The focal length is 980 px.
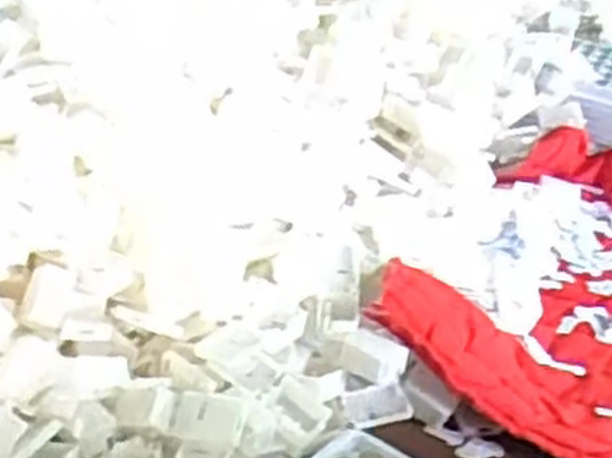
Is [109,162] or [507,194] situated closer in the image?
[109,162]

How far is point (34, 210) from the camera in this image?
417 mm

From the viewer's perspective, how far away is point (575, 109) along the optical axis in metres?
0.64

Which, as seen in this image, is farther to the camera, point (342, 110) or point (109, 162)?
point (342, 110)

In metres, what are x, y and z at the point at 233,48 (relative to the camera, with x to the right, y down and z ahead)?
(-0.042, -0.104, 0.565)

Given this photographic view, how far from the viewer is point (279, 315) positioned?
1.449 ft

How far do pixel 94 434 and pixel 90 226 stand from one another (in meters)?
0.09

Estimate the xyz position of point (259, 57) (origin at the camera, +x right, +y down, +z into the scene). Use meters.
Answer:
(-0.027, -0.100, 0.575)

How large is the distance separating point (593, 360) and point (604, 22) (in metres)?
0.45

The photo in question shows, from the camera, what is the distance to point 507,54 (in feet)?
2.24

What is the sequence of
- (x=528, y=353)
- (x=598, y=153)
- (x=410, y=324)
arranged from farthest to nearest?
(x=598, y=153)
(x=528, y=353)
(x=410, y=324)

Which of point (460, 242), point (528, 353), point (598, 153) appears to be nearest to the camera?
point (528, 353)

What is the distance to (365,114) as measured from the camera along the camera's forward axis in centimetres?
60.6

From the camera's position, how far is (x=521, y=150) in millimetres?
623

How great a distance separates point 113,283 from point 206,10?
0.23 metres

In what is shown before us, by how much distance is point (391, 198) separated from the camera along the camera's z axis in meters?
0.56

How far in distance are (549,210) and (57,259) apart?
0.32 metres

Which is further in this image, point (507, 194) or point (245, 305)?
point (507, 194)

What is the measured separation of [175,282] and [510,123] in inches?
11.43

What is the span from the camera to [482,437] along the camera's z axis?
0.44m

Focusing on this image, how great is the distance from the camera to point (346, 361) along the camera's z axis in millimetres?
429

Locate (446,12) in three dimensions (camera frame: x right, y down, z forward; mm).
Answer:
(97, -150, 689)

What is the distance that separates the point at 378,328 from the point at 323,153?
164 millimetres
